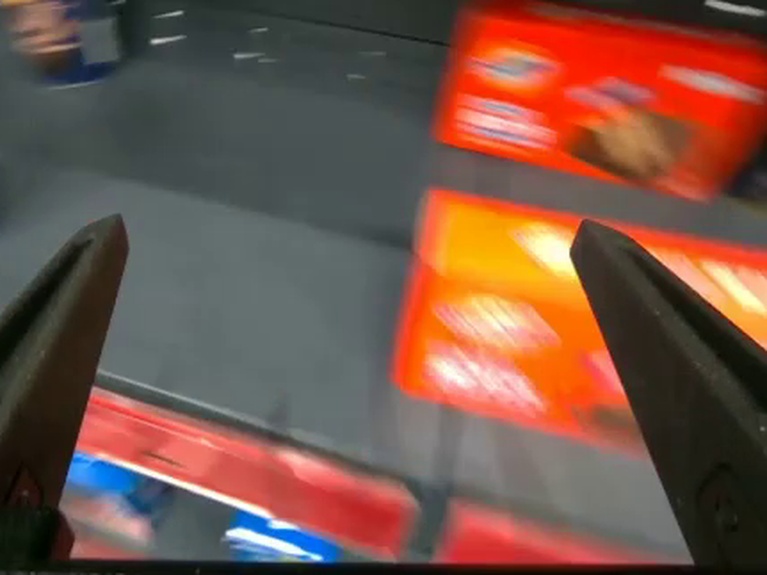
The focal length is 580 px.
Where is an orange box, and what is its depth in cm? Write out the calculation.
Position in the image: (641, 102)
Edges: (602, 177), (636, 18)
Apparent size = sqrt((636 - 602)^2 + (177 - 18)^2) = 163 px
Actual size: about 10.6 cm
Distance = focal length * actual size / apparent size = 580 * 10.6 / 163 = 37.7 cm
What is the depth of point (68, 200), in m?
0.38
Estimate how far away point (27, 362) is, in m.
0.08
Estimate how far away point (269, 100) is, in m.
0.45
